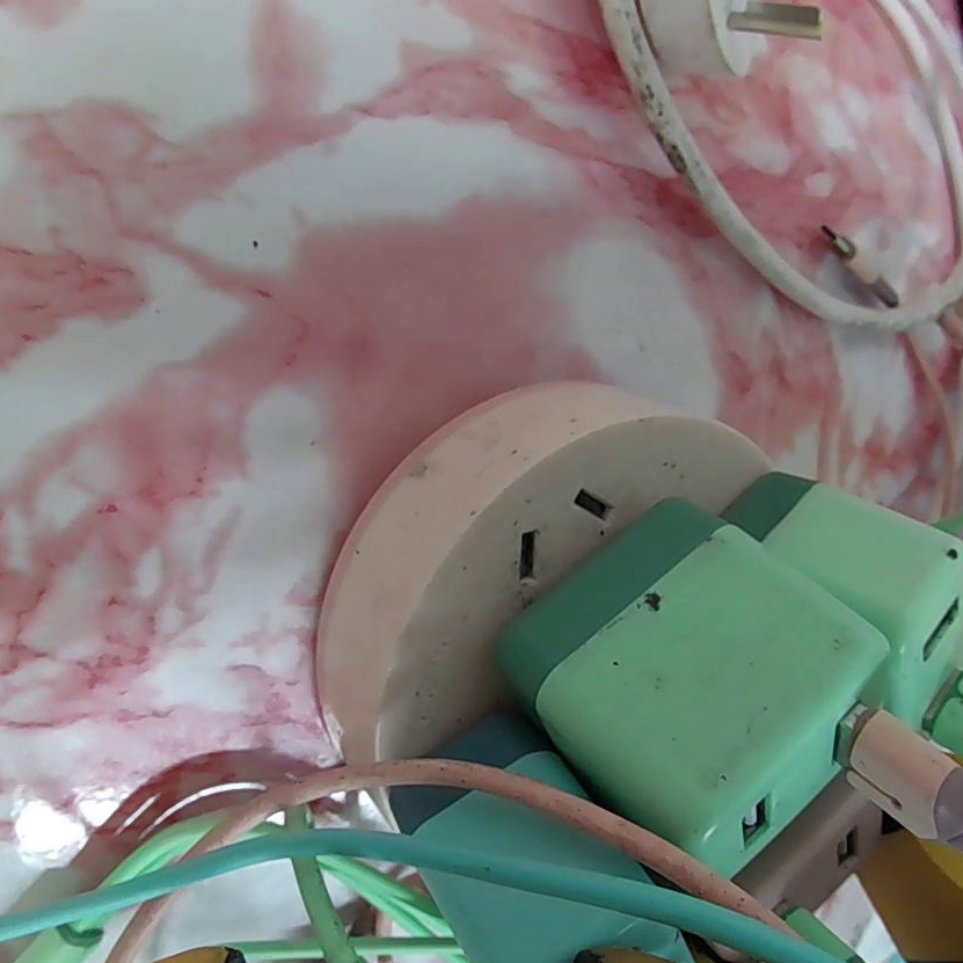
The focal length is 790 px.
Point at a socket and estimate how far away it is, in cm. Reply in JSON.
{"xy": [525, 483], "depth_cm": 11.5}
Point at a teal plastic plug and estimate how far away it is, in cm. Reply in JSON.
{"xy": [690, 673], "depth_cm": 10.0}
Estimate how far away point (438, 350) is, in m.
0.135
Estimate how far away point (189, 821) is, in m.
0.140
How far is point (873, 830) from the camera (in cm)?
11.5
